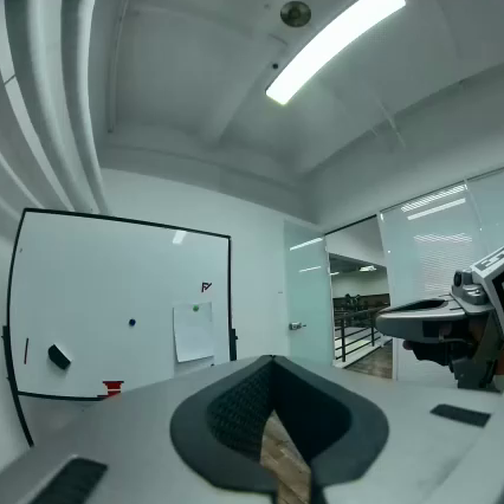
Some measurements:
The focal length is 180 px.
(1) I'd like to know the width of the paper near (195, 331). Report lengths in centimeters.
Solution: Approximately 21.6cm.
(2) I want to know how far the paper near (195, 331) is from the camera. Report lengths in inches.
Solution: Depth: 35.1in.
